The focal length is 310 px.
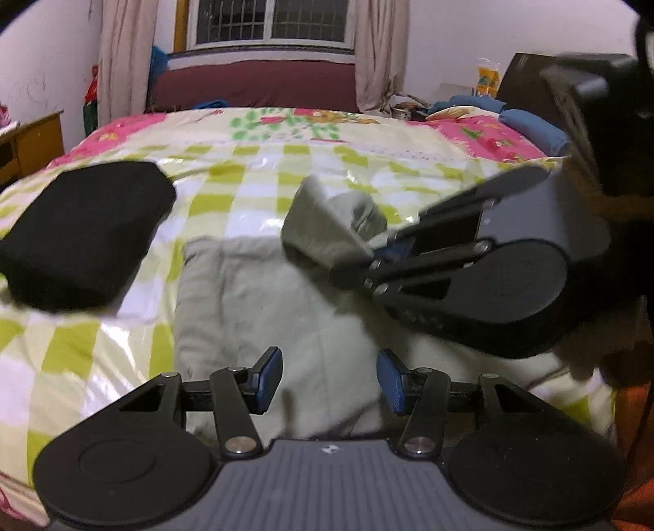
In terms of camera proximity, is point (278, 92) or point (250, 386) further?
point (278, 92)

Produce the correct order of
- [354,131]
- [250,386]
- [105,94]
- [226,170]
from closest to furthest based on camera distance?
[250,386], [226,170], [354,131], [105,94]

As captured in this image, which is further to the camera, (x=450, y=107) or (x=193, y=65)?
(x=193, y=65)

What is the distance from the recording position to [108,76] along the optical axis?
4.491 feet

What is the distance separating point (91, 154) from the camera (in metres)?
0.609

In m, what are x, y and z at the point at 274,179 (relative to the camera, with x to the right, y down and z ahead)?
(-0.088, -0.158, 0.439)

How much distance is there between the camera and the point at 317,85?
5.984 ft

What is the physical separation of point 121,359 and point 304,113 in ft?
3.740

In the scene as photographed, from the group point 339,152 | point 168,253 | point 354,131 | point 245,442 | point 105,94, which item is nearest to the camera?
point 245,442

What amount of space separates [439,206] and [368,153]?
0.536m

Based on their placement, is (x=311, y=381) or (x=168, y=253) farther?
(x=168, y=253)

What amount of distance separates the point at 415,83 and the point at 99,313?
8.295ft

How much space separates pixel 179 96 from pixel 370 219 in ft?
7.381

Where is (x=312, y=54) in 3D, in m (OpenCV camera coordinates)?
(-0.140, -1.674, 1.770)

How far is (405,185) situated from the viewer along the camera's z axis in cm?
50.3

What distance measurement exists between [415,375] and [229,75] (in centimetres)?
230.3

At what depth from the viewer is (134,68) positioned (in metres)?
1.429

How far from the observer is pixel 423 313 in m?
0.106

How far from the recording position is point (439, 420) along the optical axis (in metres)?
0.070

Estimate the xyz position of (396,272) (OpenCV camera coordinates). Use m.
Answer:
(0.029, -0.005, 0.137)

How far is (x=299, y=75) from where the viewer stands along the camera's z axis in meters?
1.776

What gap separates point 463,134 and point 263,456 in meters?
1.123

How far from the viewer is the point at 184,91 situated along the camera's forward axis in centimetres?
166.6
